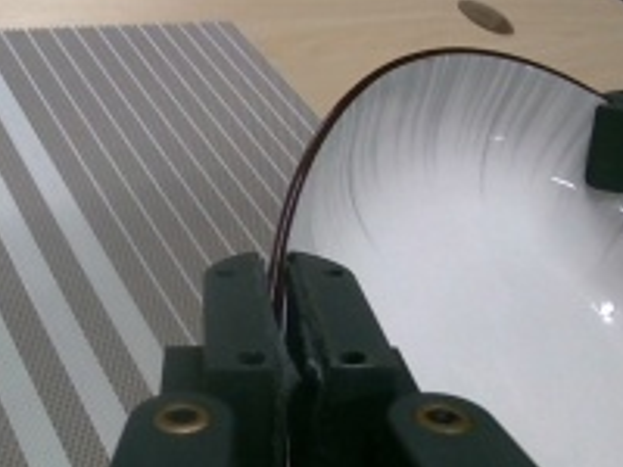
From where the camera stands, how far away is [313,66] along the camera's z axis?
0.402 meters

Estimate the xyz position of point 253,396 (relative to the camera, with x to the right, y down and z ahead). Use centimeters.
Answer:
(-0.7, 1.9, 7.7)

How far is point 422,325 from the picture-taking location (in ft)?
0.604

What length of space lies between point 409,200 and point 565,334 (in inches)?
2.47

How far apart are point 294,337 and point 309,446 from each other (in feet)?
0.056

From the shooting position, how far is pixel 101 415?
20.0 cm

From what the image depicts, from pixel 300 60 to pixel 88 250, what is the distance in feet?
0.679

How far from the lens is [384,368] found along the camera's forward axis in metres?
0.078

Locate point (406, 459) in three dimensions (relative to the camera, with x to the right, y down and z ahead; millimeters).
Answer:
(9, 22, 66)

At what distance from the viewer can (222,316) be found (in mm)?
89

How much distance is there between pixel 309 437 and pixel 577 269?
0.152 meters

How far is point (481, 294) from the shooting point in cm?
19.6

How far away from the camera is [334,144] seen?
15.9 cm

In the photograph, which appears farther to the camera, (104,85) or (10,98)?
(104,85)

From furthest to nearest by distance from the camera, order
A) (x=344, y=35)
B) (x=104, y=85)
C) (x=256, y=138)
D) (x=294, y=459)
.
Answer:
(x=344, y=35) > (x=256, y=138) > (x=104, y=85) > (x=294, y=459)

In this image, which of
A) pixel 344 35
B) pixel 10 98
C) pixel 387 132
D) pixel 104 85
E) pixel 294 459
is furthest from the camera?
pixel 344 35

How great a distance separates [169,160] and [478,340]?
16.2 centimetres

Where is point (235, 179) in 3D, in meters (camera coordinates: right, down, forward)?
(-0.035, -0.024, 0.304)

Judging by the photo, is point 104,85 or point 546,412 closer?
point 546,412

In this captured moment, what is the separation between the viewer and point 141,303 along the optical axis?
0.775 feet

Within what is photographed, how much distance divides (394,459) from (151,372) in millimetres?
162

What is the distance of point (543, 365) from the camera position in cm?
19.8
